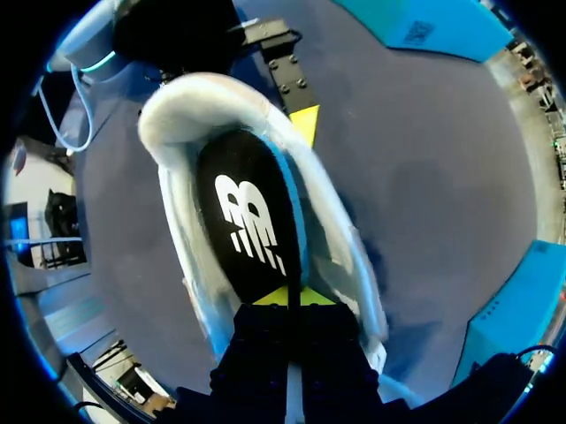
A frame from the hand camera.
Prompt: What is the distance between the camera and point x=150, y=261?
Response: ~176mm

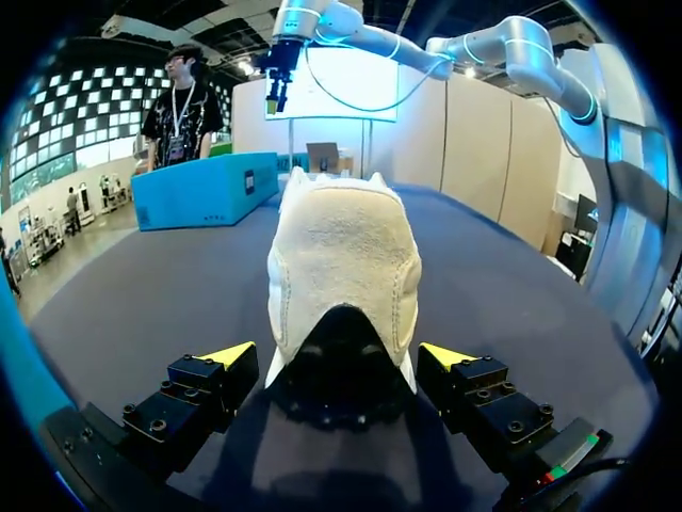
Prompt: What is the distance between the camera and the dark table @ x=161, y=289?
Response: ~208mm

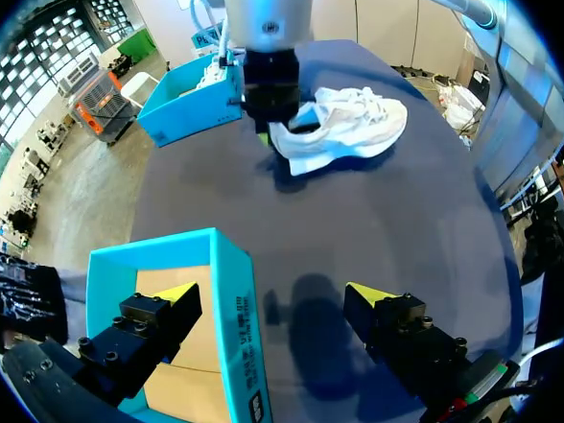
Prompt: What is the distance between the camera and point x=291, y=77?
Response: ~218mm

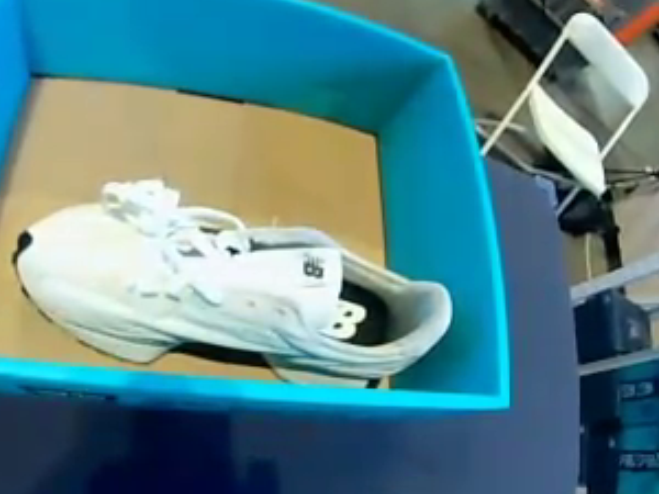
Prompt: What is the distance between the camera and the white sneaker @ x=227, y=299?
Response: ~252mm

